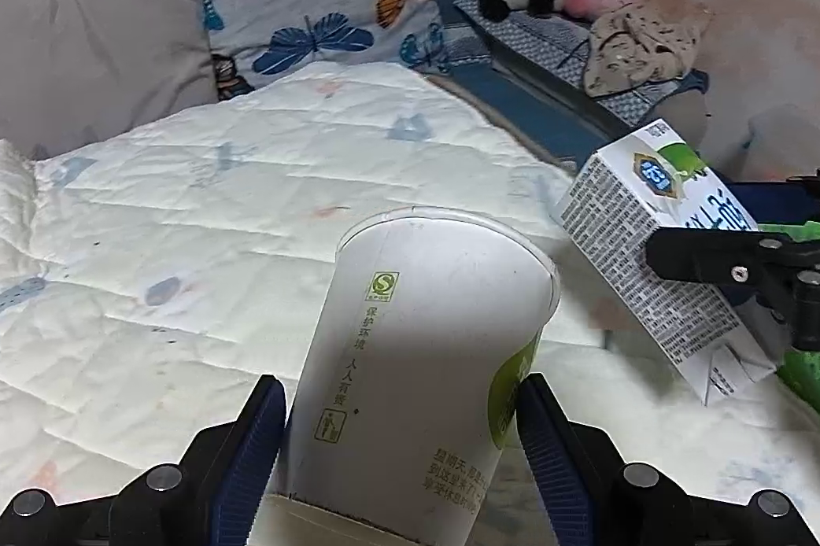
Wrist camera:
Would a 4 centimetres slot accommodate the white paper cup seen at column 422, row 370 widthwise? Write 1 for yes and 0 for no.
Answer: 0
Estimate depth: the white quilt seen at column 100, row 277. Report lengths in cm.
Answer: approx. 25.8 centimetres
